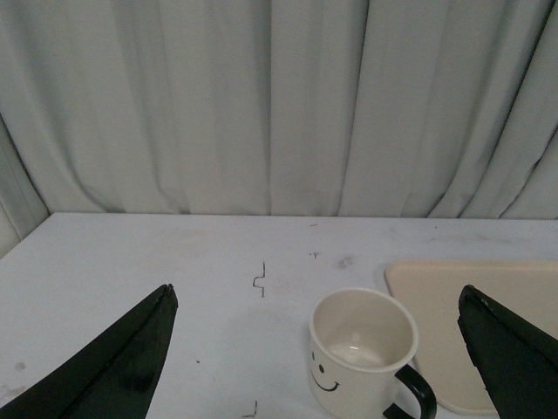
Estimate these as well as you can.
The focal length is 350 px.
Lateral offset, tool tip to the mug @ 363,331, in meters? right 0.081 meters
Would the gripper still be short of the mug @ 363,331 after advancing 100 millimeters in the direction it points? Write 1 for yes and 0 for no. 1
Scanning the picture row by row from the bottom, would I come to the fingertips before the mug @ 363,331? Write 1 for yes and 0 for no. 0
